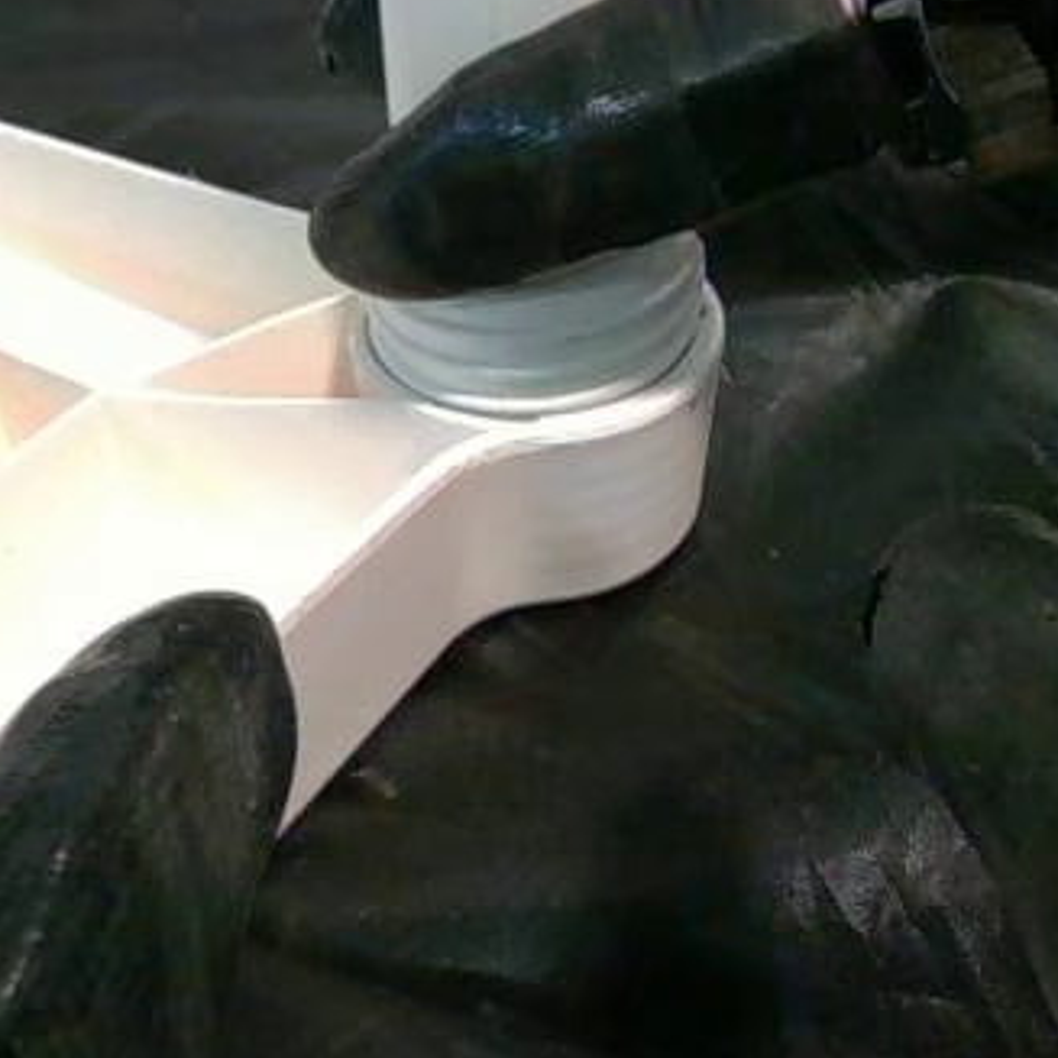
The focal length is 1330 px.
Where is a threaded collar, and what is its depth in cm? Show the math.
Location: (529, 338)
Endpoints: (390, 375), (700, 307)
Size in the image = sqrt((700 - 390)**2 + (375 - 307)**2) = 317 px
Actual size ~ 4.0 cm
Depth = focal length * actual size / size in the image = 1330 * 4.0 / 317 = 16.8 cm
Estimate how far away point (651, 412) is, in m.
0.17
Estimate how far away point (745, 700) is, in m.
0.17
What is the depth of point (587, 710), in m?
0.17
